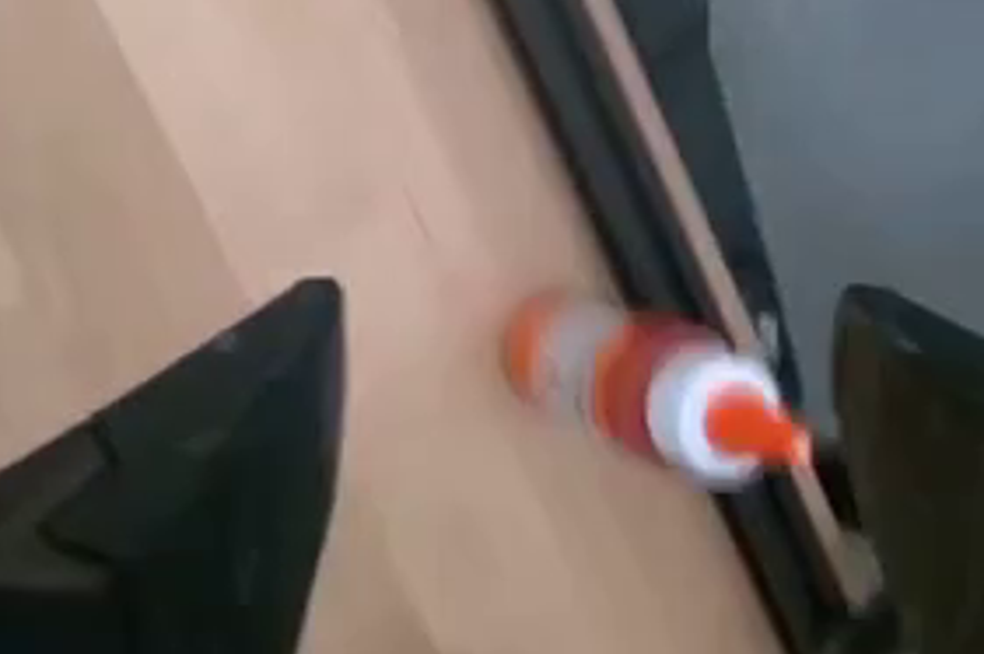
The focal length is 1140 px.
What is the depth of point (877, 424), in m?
0.096
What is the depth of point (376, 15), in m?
0.327
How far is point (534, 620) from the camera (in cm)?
34.6
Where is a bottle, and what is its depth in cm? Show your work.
Location: (628, 368)
Opposite edges: (630, 449), (690, 327)
Apparent span = sqrt((690 - 630)**2 + (449 - 327)**2) = 136 px
Physical span ~ 3.3 cm
Distance = focal length * physical span / apparent span = 1140 * 3.3 / 136 = 27.7 cm
